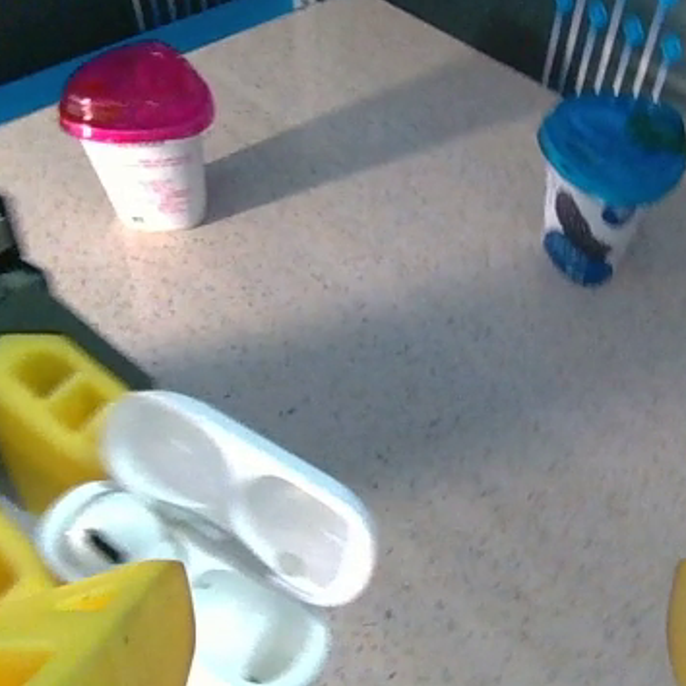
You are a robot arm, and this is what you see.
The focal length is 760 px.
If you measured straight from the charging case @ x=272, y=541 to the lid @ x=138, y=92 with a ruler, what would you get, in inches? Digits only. 16.8
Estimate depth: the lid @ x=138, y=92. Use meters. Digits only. 0.492
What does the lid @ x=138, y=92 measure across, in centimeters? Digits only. 9.3
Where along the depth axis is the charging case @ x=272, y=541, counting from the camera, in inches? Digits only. 5.6
